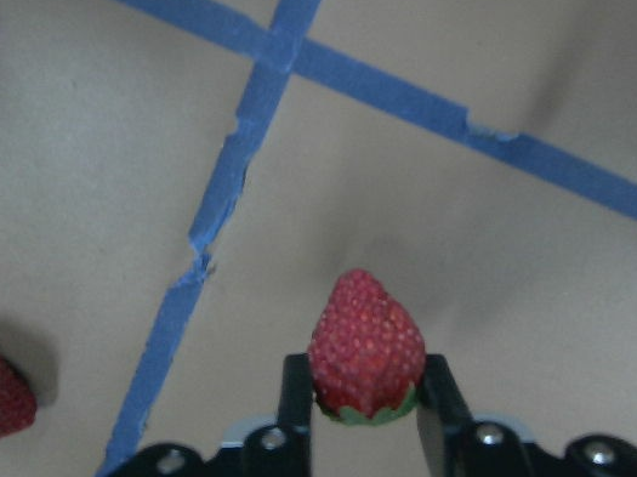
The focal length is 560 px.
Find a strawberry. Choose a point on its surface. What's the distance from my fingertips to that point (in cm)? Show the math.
Where the fingertips would meet: pixel (365, 390), depth ≈ 16.0 cm
Strawberry: pixel (367, 346), depth ≈ 13.1 cm
Ahead = object depth - fingertip depth = 13.1 - 16.0 = -2.9 cm
Right of the fingertips ≈ -0.2 cm
Down from the fingertips ≈ -2.1 cm
Distance = √(ahead² + right² + down²) = √((-2.9)² + (-0.2)² + (-2.1)²) = 3.6 cm
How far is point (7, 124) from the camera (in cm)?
15.1
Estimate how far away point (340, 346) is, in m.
0.132
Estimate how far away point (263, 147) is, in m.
0.156
